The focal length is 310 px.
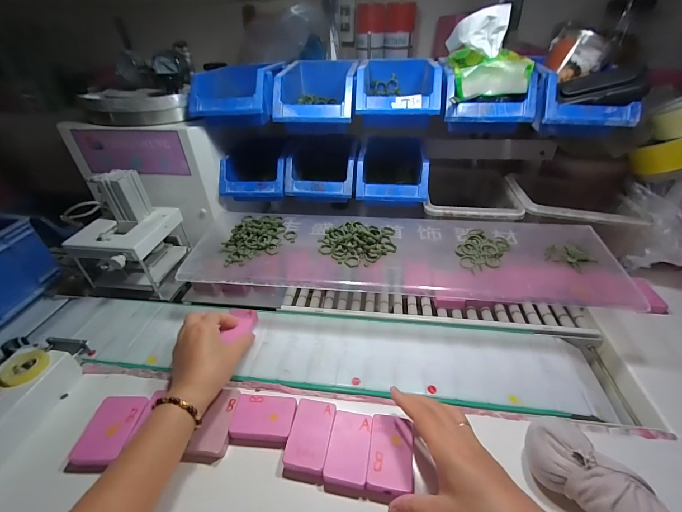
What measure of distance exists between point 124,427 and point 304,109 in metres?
0.475

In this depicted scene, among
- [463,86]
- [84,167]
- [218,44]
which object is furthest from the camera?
[218,44]

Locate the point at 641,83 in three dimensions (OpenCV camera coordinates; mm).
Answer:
(388, -223, 402)

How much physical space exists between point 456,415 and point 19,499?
19.28 inches

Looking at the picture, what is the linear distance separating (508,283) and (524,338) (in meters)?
0.086

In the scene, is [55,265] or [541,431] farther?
[55,265]

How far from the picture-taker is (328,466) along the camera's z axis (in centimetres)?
31.7

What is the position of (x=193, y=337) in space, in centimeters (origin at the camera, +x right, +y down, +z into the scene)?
(-17.5, 9.6, 36.8)

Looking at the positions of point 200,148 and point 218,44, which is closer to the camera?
point 200,148

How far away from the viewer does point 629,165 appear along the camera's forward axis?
0.527 m

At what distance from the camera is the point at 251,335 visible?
1.456 feet

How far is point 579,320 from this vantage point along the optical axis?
48.5 cm

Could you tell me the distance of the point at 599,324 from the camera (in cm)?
47.6

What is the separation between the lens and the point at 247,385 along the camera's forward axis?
15.94 inches

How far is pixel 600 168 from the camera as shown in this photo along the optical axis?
561 millimetres

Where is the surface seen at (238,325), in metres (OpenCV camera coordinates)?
(-0.150, 0.101, 0.457)

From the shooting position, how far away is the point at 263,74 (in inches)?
18.77

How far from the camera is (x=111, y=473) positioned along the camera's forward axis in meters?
0.257

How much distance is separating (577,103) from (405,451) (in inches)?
19.96

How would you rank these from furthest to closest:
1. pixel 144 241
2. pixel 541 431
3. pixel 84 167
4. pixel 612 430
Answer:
pixel 84 167 > pixel 144 241 > pixel 612 430 > pixel 541 431

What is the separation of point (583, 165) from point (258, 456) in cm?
71.3

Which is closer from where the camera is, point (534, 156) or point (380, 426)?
point (380, 426)

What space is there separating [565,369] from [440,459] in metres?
0.251
